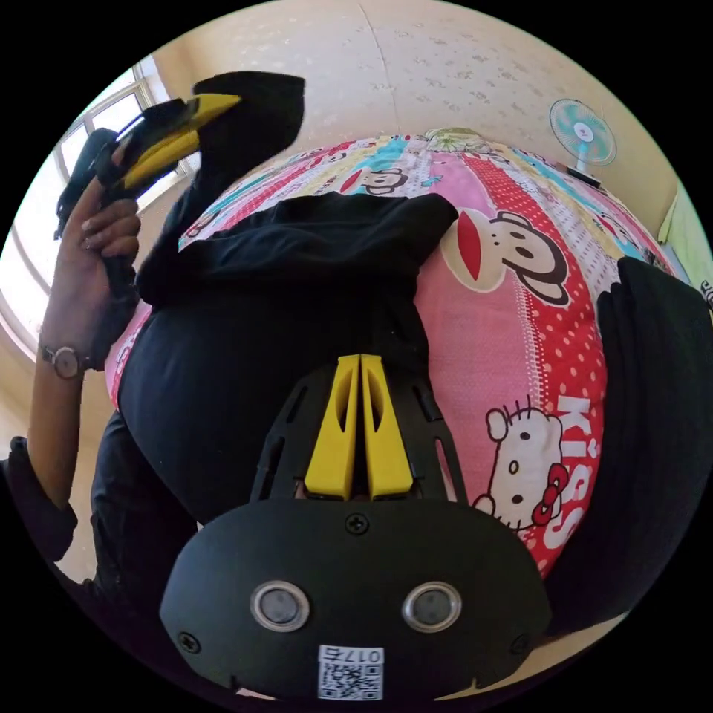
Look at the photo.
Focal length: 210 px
**Question:** In this picture, how far from the camera is pixel (535, 373), in centimeters?
**Answer:** 12.0

**Question:** Pixel (280, 192) closer than pixel (512, 304)? Yes or no?
**Answer:** No

**Question:** Which one is less deep in the scene, pixel (522, 252) or pixel (488, 388)?
**Answer:** pixel (488, 388)

**Question:** Checking: how far is pixel (488, 388) from pixel (512, 304), in centimeters?
**Answer:** 9.4

